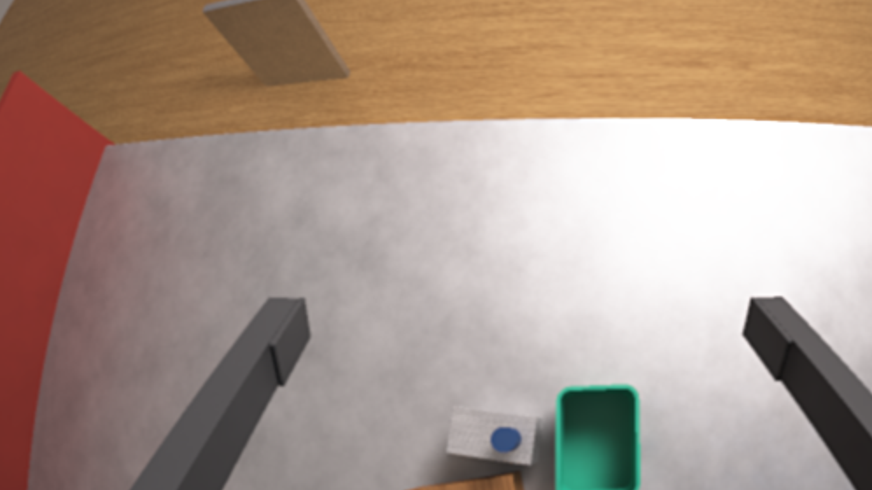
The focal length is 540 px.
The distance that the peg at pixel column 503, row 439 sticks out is 2.8 centimetres.
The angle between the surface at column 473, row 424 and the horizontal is 0°.
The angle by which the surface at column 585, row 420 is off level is 0°.
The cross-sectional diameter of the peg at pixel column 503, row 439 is 1.8 centimetres.
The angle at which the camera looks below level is 64°.
